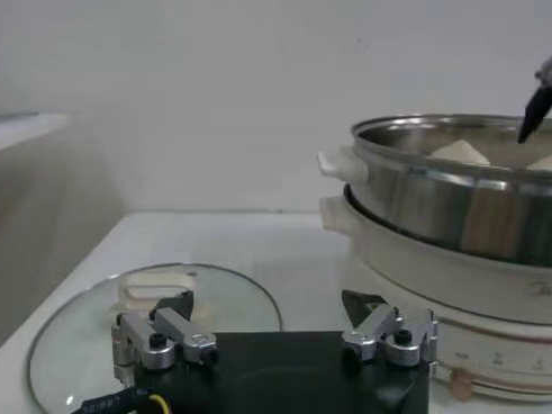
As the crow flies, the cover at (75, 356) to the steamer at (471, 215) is 0.407 m.
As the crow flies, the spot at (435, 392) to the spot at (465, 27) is 0.584 m.
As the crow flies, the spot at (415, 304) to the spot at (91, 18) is 0.678 m.
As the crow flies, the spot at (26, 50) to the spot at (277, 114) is 0.476 m.
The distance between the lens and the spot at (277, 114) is 0.693 m.
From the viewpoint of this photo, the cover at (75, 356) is 0.381 m away.
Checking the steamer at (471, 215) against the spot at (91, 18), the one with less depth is the steamer at (471, 215).
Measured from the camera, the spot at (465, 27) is 0.646 m away.
